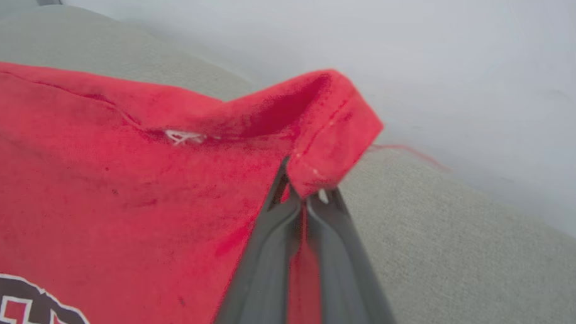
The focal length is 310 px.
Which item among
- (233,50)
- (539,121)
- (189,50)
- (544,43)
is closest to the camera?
(544,43)

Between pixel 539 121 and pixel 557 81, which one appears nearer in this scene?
pixel 557 81

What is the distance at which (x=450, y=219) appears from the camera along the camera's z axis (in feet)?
1.080

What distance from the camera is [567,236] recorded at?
1.118 feet

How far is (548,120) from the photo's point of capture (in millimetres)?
409

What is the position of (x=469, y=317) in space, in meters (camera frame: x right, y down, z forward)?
(0.160, 0.137, 0.265)

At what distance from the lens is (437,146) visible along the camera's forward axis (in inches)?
21.17

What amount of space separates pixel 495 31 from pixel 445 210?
0.799ft

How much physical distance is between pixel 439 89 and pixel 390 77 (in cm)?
7.8

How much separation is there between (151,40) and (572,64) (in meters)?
0.612

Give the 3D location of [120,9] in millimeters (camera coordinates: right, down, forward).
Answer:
(-423, -385, 760)

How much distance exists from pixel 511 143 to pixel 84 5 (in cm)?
108.2

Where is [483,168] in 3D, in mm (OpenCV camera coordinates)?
(339, 11, 516)

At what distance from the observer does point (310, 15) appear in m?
0.495

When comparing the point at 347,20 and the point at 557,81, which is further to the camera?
the point at 347,20

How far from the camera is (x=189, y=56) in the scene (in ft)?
1.600

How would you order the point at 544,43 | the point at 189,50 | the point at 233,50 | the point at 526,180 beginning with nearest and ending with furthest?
the point at 544,43 → the point at 526,180 → the point at 233,50 → the point at 189,50

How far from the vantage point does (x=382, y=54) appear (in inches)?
18.72

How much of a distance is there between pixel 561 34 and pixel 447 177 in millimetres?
219

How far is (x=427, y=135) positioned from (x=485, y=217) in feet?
0.739

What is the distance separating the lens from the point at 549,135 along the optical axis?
42.0cm

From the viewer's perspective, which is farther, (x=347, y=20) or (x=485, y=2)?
(x=347, y=20)

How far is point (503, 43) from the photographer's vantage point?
376 mm
